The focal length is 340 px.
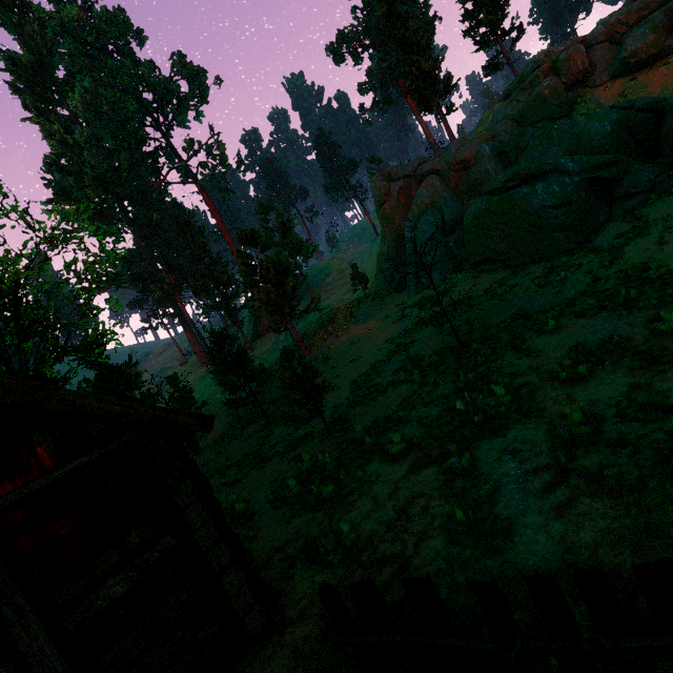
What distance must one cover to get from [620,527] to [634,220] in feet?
55.6

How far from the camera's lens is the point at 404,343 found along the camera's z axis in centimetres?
1817

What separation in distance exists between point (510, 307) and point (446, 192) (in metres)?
17.0

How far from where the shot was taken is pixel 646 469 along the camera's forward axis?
471cm

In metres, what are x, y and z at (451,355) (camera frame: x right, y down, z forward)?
(4.62, 0.78, 13.52)

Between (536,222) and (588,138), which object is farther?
(588,138)

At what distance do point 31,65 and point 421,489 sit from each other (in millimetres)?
79465

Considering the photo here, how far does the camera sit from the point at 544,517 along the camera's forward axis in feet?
15.8

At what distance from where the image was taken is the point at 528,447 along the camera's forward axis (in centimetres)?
644

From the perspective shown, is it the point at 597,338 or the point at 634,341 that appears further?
the point at 597,338

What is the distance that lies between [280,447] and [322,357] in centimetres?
1150

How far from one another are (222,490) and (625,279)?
15752 millimetres

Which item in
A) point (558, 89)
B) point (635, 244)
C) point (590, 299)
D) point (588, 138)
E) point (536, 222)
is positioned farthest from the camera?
point (558, 89)

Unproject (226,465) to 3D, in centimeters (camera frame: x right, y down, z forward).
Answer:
(-493, 578, 1509)

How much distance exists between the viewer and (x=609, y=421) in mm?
6078

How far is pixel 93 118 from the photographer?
44.1 m

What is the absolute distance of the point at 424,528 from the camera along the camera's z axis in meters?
5.72

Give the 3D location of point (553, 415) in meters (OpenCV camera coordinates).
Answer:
(4.54, 1.66, 7.04)

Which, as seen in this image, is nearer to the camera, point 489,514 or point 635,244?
point 489,514

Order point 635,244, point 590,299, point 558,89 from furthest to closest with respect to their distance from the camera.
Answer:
point 558,89 > point 635,244 > point 590,299

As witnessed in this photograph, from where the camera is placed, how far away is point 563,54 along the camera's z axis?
2481 centimetres

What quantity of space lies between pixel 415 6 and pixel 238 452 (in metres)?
61.5

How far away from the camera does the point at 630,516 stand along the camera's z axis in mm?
4156
